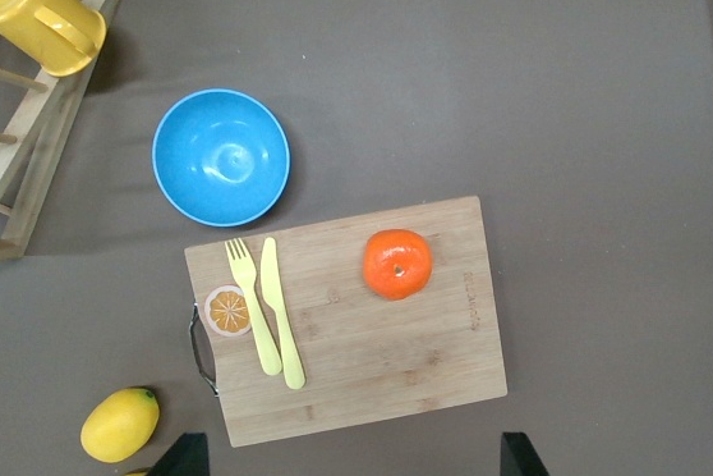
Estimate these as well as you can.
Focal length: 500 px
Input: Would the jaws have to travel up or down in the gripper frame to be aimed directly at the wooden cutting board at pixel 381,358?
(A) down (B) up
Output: (A)
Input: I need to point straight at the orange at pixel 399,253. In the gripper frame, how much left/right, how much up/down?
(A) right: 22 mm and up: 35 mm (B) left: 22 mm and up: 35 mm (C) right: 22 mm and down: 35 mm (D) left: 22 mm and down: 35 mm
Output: (A)
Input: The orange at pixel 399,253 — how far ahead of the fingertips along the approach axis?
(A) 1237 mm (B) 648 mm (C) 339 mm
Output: (C)
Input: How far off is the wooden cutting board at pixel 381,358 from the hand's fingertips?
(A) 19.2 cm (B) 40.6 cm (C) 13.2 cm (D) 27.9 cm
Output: (B)
